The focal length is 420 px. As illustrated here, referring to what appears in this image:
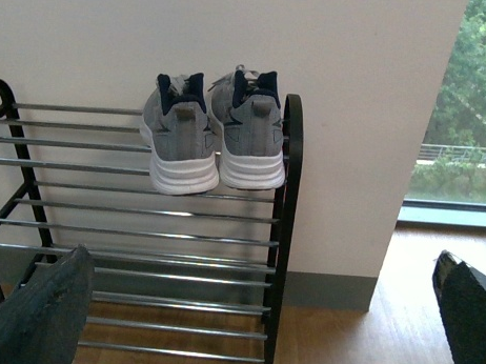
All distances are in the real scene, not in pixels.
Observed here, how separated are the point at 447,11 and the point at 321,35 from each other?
0.561ft

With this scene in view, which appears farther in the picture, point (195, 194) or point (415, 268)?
point (415, 268)

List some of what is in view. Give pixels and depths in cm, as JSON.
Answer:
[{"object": "rack", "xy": [286, 231], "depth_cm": 56.5}]

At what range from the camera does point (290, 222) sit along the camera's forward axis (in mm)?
556

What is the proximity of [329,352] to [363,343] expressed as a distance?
0.265 ft

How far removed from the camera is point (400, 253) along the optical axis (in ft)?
3.82

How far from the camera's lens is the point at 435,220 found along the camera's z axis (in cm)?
119.2

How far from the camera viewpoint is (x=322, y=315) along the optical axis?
0.98 meters

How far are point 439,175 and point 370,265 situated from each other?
448mm

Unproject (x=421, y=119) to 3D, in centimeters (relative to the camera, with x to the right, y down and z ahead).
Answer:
(28.0, -9.9, 66.9)

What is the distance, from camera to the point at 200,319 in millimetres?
976

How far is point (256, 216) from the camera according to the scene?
0.78 metres

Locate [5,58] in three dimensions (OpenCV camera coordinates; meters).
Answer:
(-0.377, -0.196, 0.638)

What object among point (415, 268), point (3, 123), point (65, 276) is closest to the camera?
point (65, 276)

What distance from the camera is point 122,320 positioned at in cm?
95.5

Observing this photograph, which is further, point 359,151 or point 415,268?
point 415,268

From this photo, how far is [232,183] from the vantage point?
1.692 ft

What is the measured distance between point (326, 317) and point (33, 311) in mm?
976
